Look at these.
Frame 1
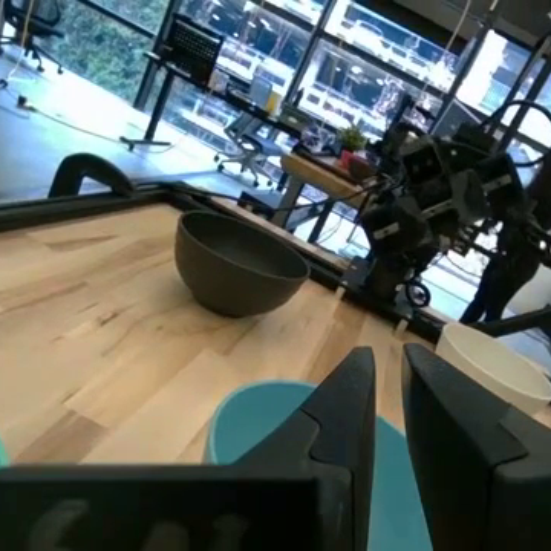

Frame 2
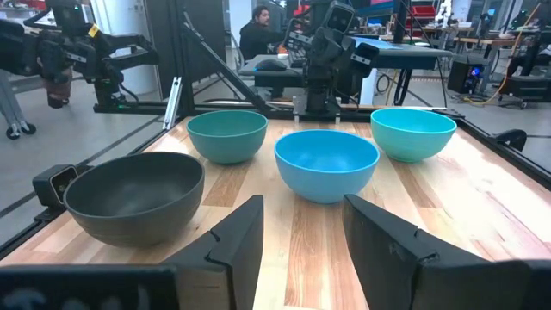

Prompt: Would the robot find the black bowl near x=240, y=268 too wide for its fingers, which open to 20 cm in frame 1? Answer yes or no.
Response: no

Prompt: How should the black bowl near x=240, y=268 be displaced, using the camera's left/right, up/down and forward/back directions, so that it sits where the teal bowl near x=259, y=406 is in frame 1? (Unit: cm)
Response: right 4.6 cm, then down 8.7 cm, then back 17.7 cm

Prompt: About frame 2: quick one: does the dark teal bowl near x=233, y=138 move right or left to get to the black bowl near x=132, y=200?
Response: left

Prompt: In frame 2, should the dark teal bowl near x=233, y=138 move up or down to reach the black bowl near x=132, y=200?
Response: down

